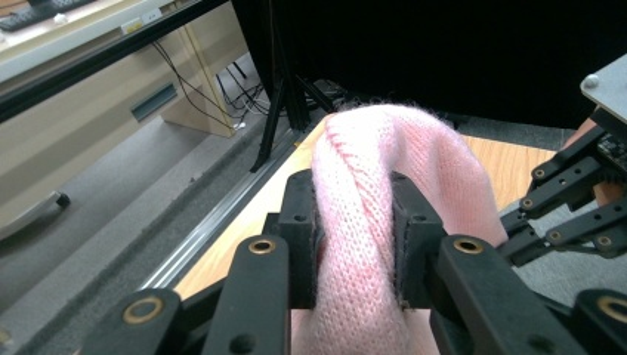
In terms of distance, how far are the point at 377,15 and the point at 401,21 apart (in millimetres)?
95

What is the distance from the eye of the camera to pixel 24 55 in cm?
88.7

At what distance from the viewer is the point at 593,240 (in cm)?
17.8

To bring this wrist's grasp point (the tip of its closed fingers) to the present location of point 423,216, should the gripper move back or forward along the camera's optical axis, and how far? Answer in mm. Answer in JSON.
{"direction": "back", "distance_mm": 32}

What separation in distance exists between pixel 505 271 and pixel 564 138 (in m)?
1.480

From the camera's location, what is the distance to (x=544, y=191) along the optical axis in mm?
205

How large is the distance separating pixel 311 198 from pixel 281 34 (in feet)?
4.274

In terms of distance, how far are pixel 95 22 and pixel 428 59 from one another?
1163mm

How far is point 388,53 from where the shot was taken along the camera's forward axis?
51.60 inches

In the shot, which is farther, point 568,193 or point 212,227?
point 212,227

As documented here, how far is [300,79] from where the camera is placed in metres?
1.441

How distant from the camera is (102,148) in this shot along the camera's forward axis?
3.833 feet

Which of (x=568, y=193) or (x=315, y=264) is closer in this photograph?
(x=315, y=264)

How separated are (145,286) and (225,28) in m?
1.149

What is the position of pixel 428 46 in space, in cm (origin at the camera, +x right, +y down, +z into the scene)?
(43.7, -49.2, 120.4)

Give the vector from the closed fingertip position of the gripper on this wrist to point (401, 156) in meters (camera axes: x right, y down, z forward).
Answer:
(0.025, -0.015, 0.016)

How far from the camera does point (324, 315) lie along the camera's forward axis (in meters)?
0.080

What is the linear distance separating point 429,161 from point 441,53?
4.034ft

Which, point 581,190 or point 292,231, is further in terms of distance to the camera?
point 581,190

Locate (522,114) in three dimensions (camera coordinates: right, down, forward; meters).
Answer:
(0.800, -0.237, 1.210)

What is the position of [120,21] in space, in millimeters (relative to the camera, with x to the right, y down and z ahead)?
(-643, -521, 1063)

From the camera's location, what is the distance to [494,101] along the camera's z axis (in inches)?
48.11

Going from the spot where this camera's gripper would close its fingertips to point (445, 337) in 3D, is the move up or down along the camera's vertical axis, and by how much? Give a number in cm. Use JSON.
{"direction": "down", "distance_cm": 2.6}

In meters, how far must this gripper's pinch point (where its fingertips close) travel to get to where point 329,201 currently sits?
0.024

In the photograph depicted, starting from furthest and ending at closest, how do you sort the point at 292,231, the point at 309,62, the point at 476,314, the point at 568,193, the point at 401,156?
1. the point at 309,62
2. the point at 568,193
3. the point at 401,156
4. the point at 292,231
5. the point at 476,314

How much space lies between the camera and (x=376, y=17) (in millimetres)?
1222

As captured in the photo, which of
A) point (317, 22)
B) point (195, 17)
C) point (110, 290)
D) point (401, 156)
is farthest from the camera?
point (317, 22)
